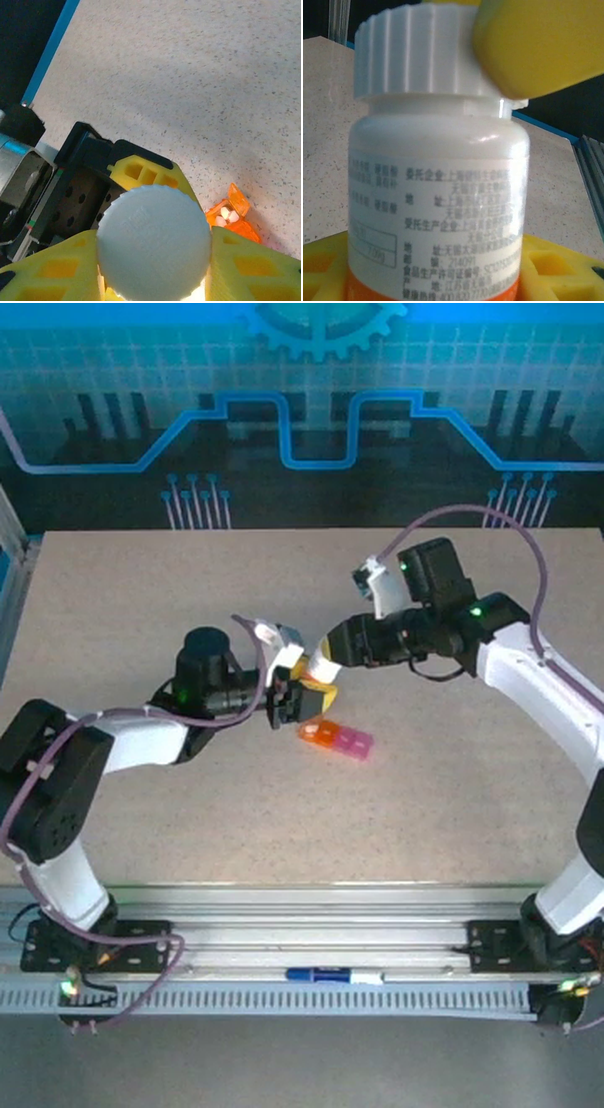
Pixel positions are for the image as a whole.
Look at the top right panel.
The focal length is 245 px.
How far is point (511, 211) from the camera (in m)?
0.053
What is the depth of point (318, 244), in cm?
7.1
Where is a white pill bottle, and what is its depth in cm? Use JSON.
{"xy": [438, 181], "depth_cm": 4.7}
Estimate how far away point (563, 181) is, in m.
0.439
